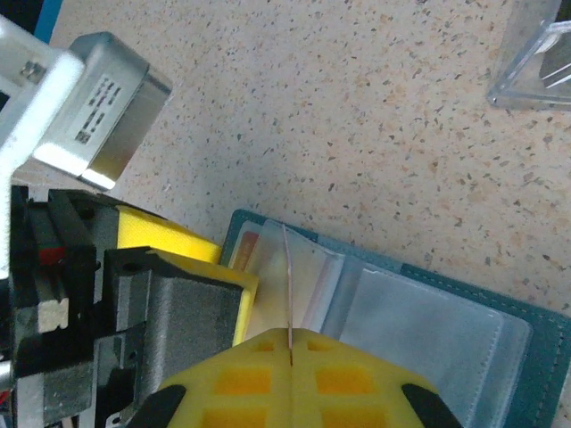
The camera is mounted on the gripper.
> Report the depth value at the surface at (90, 311). (Unit: millimeters) Use a full sentence.
The surface at (90, 311) appears at a camera distance of 115 mm.
> Identify the one closer to the camera: the surface at (452, 61) or the surface at (105, 78). Use a full sentence.
In the comparison between the surface at (452, 61) and the surface at (105, 78), the closer to the camera is the surface at (105, 78).
> Hey, which is nearer the camera, the surface at (513, 406) or the surface at (299, 271)? Use a full sentence.
In the comparison between the surface at (513, 406) and the surface at (299, 271), the closer to the camera is the surface at (513, 406).
